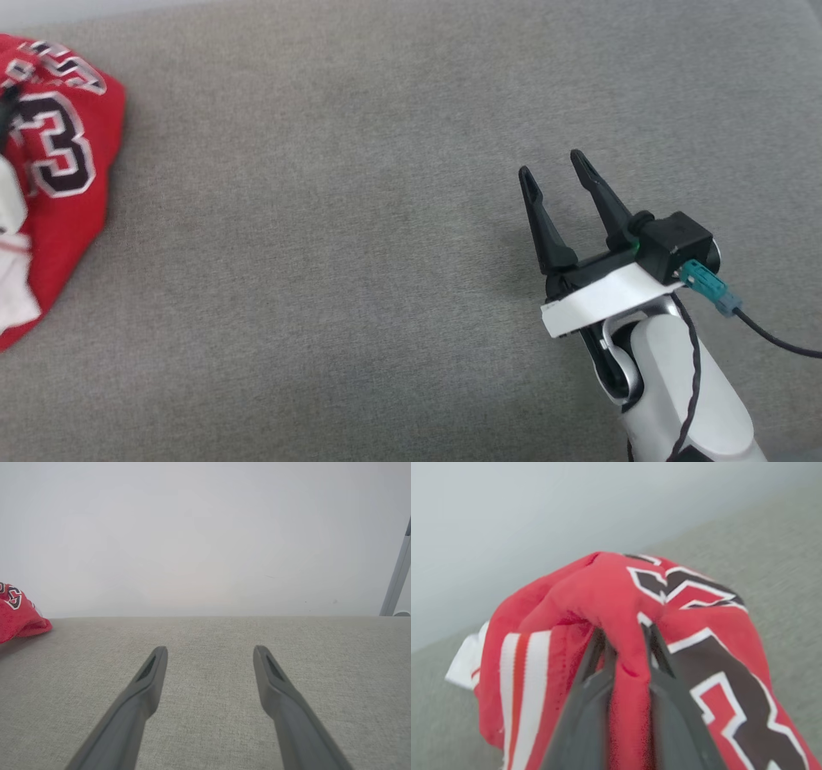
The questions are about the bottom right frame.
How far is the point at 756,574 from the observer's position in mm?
272

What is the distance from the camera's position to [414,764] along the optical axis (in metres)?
0.278

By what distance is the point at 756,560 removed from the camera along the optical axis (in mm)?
281

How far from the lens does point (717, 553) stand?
0.296 m

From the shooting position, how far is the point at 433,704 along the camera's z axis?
309mm

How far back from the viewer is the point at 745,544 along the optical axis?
292 mm

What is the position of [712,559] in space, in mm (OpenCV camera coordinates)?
(87, -52, 295)

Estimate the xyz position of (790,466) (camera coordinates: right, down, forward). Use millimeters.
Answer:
(218, -186, 386)

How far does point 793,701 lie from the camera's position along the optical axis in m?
0.207

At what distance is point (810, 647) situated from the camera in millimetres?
222

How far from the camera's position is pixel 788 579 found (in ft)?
0.852
